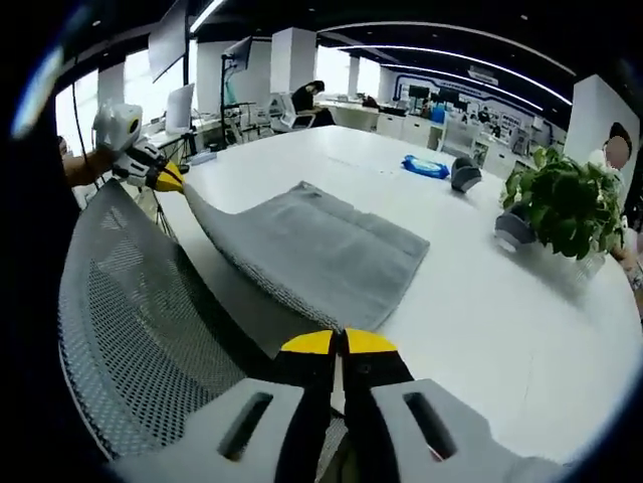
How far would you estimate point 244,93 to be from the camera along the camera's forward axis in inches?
143.34

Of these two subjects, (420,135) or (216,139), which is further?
(420,135)

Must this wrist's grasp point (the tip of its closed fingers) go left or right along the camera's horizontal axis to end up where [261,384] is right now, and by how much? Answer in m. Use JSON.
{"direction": "left", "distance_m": 0.035}

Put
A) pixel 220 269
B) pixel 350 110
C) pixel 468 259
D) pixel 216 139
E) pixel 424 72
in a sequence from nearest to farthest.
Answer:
pixel 220 269 < pixel 468 259 < pixel 216 139 < pixel 350 110 < pixel 424 72

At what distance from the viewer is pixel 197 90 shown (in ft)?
9.653

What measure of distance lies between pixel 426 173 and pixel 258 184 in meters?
0.554

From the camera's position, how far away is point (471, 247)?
15.10 inches

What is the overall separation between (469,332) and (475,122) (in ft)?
11.918

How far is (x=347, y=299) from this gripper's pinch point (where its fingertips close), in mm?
150

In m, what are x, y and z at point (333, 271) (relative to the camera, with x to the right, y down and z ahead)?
(0.001, 0.054, 0.314)

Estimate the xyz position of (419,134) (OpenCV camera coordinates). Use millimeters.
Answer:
(1177, -1361, 2473)

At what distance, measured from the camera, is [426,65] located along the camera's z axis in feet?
15.350

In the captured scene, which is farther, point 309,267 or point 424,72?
point 424,72

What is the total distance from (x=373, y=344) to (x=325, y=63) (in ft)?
20.489

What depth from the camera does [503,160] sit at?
6.153 feet

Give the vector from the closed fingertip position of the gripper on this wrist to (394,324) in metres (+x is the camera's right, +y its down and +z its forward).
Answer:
(0.070, 0.062, 0.125)

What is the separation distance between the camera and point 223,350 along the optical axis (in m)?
0.202

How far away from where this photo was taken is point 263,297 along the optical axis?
0.277 metres

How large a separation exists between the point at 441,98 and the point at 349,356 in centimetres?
654.2

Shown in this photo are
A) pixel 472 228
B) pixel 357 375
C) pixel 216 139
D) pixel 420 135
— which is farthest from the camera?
pixel 420 135

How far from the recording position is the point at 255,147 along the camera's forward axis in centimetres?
86.0

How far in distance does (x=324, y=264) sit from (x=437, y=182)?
0.533 meters

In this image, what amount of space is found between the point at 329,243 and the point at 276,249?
0.088 m

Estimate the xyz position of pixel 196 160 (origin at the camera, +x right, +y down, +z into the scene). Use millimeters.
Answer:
(-552, -303, 696)

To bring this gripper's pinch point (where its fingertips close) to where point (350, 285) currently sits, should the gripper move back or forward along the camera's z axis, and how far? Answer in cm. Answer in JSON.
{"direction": "forward", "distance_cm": 17.1}

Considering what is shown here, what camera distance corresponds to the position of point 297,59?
3397 millimetres

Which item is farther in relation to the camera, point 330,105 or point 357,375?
point 330,105
